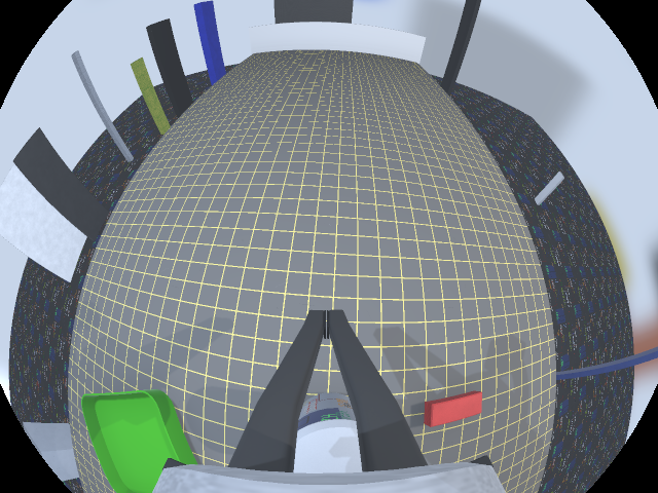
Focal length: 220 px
What's farther from the viewpoint: the can seen at [327, 437] or the point at [242, 357]? Answer: the point at [242, 357]
Kindly provide the distance between the block seen at [452, 408] and the can seen at [327, 437]. Answer: 0.166 m
Order the block seen at [452, 408] and the point at [573, 287] by distance to the camera: which is closest? Answer: the block seen at [452, 408]
From the viewpoint of this shot, is the point at [393, 182] under 0.44 m away? (yes/no) Answer: yes
What depth does the camera see the point at [107, 266] at? Answer: 0.243 m
Distance of the point at [216, 347] from the lens? Answer: 0.211 m
I want to know how far the point at [558, 329] is from the camera. Answer: 0.942 m
What is the depth value of the point at [437, 241]? Answer: 0.287 m
